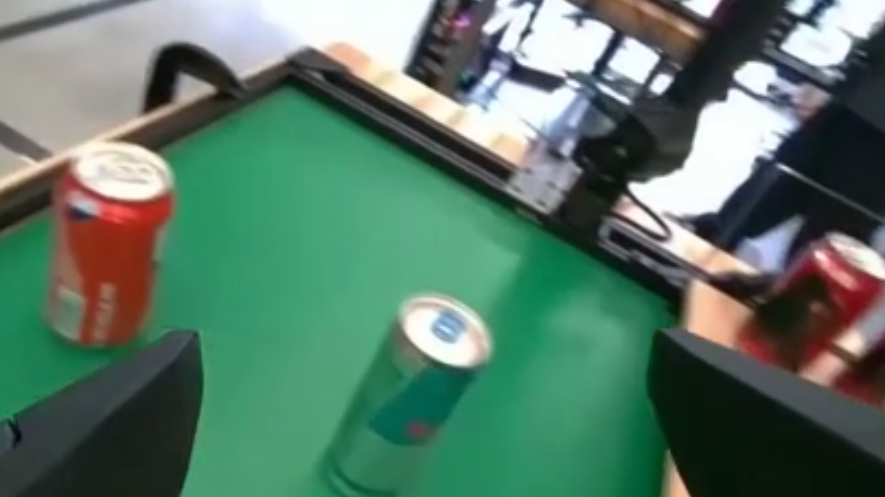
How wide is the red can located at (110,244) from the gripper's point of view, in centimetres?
5.8
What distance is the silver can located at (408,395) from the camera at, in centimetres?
37.2
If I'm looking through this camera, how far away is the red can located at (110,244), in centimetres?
38.8
